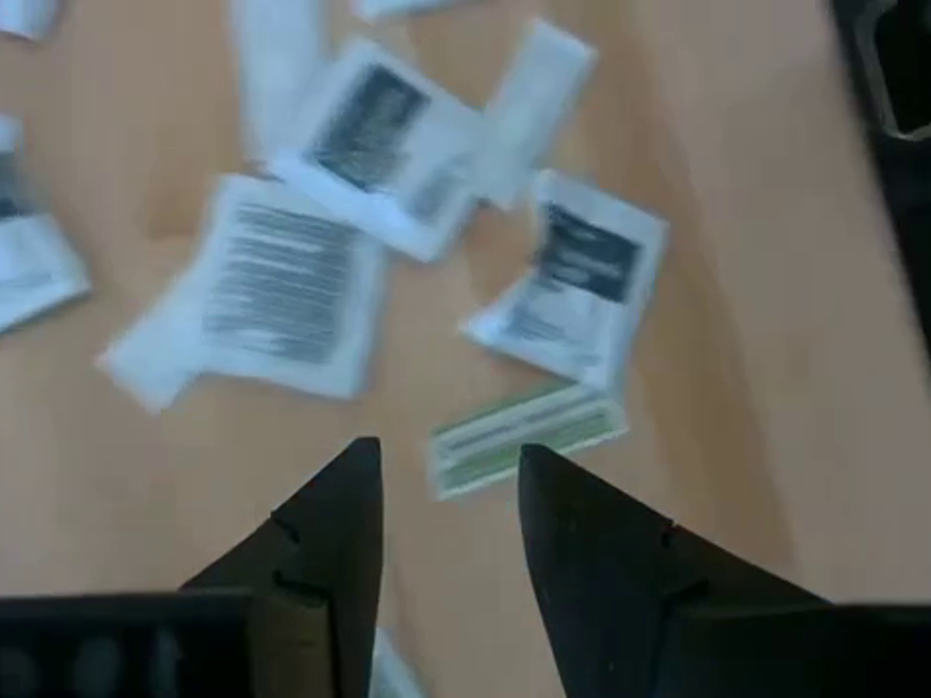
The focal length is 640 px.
Align with the green-and-white strip at (567, 418): left or right?
A: left
B: right
Answer:
B: right
how much distance between gripper fingers and the white packet at (377, 155)
A: 11 cm
B: 7 cm
Answer:
A: 11 cm
Along the tool's pointing axis, how far past the tip is the green-and-white strip at (567, 418)?
A: 7 cm
B: 29 cm
C: 15 cm
Answer:
A: 7 cm
